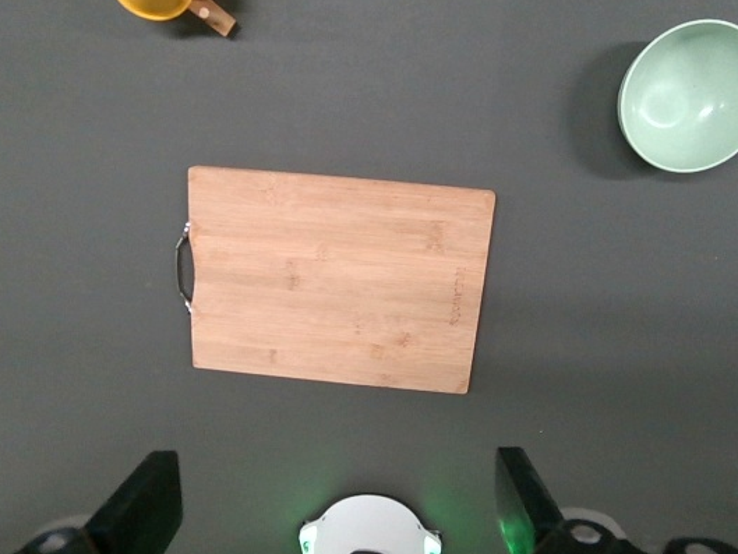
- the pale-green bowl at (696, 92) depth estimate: 53 cm
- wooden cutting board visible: yes
